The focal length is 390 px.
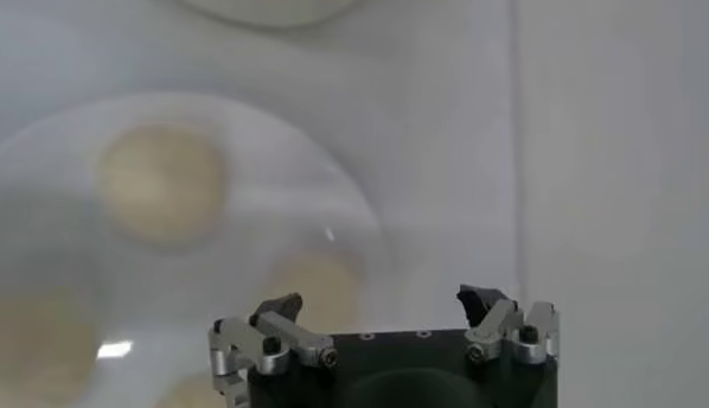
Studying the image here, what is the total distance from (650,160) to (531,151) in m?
0.239

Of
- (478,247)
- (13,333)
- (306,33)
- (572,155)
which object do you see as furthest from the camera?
(572,155)

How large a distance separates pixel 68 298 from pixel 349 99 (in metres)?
0.279

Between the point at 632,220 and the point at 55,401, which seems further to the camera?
the point at 632,220

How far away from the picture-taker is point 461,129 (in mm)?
449

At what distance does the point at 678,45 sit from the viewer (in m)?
0.664

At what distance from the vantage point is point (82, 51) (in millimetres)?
287

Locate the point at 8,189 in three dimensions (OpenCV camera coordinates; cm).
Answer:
(-21.4, -0.9, 24.3)

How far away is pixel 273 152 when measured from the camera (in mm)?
328

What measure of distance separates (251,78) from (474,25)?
11.83 inches

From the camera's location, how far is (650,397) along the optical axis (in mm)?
482

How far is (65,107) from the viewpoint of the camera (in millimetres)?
278

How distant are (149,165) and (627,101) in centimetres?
63.9

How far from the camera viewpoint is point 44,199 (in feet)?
0.835

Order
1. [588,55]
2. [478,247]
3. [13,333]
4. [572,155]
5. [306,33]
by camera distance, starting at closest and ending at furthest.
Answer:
1. [13,333]
2. [306,33]
3. [478,247]
4. [572,155]
5. [588,55]

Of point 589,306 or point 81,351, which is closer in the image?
point 81,351

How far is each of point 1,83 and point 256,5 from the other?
19.6 cm

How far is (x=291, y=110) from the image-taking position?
0.356 meters

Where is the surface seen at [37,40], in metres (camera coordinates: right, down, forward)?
(-0.222, -0.114, 0.276)

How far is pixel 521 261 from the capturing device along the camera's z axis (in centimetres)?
45.5

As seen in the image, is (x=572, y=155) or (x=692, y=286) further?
(x=692, y=286)

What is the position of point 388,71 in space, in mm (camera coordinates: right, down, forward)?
(36, -139, 413)

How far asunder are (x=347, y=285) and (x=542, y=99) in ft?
1.110
